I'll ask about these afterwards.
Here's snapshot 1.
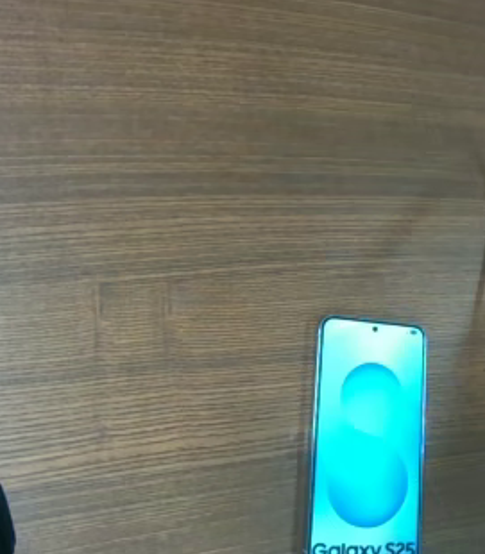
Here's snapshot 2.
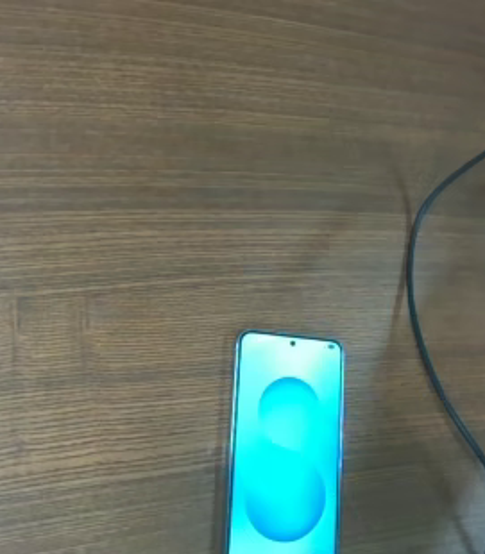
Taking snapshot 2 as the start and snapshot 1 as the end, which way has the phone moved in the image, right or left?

right

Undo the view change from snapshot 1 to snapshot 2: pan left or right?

left

